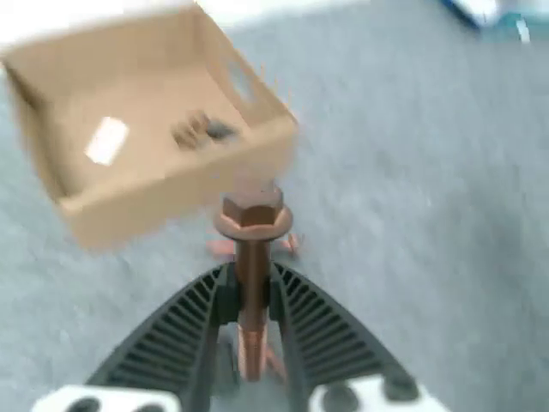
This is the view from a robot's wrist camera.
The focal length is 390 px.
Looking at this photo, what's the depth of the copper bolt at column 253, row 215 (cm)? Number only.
10.6
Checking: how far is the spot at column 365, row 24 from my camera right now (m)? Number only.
0.540
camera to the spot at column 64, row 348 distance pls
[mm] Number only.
267
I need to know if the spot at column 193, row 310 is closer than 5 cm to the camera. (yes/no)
no
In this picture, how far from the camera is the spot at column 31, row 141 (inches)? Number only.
12.0
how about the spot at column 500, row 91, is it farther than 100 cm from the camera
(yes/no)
no
